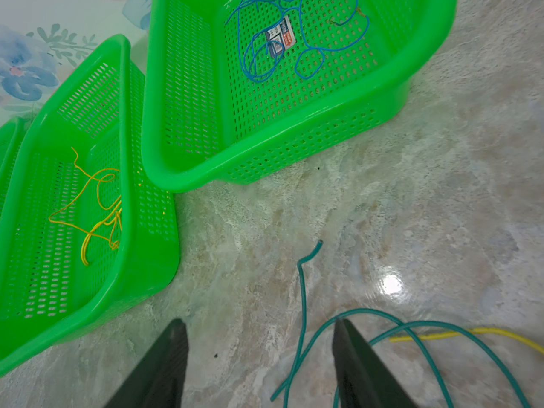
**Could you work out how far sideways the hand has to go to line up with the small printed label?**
18 mm right

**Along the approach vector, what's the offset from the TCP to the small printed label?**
339 mm

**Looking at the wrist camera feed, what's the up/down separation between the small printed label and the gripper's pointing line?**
66 mm up

